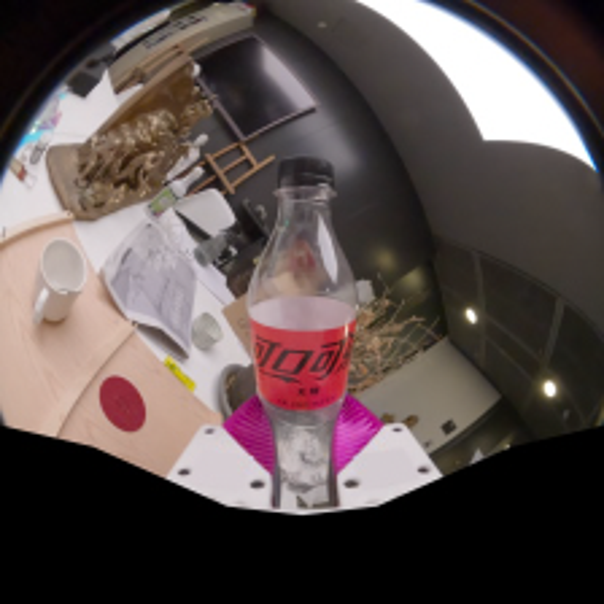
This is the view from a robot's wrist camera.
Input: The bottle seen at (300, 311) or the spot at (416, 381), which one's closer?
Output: Of the spot at (416, 381) and the bottle seen at (300, 311), the one in front from the camera's view is the bottle seen at (300, 311).
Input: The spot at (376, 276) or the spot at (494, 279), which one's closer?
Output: Of the spot at (494, 279) and the spot at (376, 276), the one in front from the camera's view is the spot at (494, 279).
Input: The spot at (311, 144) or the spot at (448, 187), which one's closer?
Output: Of the spot at (448, 187) and the spot at (311, 144), the one in front from the camera's view is the spot at (448, 187).
